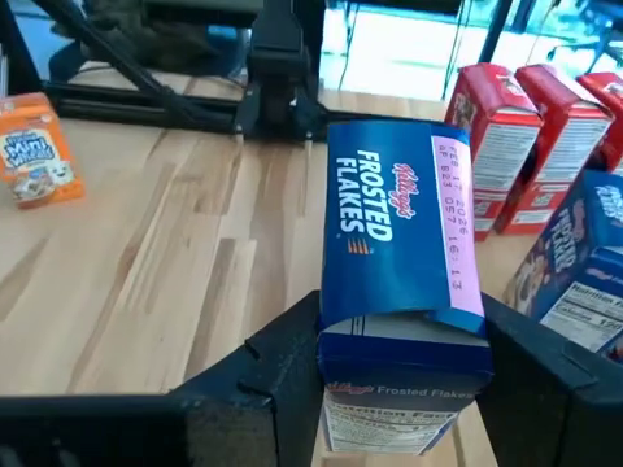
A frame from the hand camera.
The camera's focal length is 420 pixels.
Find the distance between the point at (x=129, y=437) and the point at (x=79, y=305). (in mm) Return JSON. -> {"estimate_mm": 481}
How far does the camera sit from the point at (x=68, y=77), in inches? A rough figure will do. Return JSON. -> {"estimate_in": 29}
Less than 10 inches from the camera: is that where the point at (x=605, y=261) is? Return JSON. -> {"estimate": true}
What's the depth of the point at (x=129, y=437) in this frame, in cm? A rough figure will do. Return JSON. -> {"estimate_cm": 4}
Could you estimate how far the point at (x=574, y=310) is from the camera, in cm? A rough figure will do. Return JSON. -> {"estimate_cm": 20}
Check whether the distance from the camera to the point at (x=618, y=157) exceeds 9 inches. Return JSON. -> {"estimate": true}
